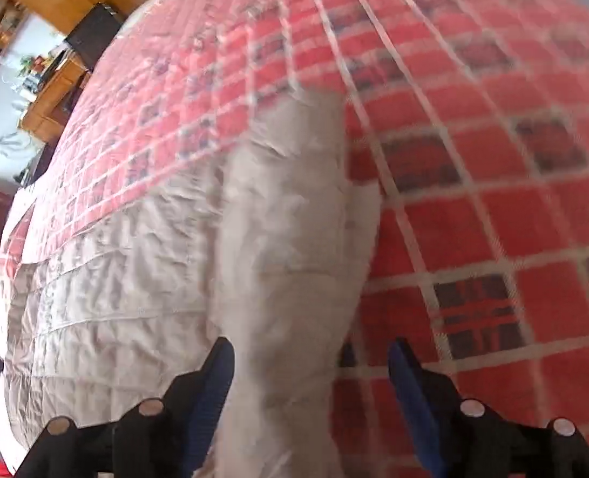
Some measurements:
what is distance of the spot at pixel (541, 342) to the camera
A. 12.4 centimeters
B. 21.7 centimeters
A.
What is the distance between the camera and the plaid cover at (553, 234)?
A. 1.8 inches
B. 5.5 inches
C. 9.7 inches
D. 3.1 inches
B.
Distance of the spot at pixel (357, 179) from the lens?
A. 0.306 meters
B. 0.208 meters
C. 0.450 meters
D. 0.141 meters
B.
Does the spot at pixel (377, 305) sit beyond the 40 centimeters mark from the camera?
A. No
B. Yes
A.
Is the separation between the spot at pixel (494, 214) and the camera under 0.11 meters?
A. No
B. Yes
A.
